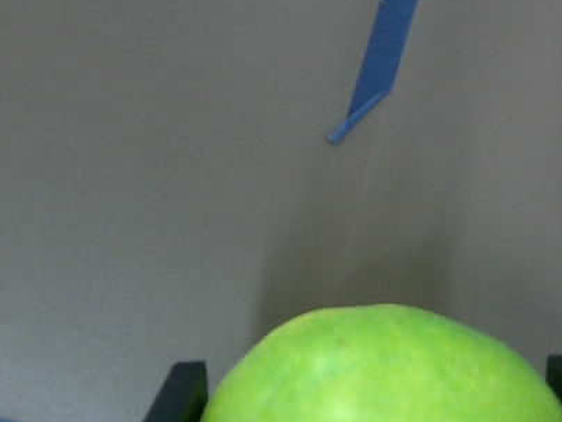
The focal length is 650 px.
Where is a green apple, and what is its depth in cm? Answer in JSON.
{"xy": [376, 390], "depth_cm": 12.7}
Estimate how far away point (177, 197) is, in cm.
18.1
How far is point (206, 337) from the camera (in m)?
0.176
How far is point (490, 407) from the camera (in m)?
0.125
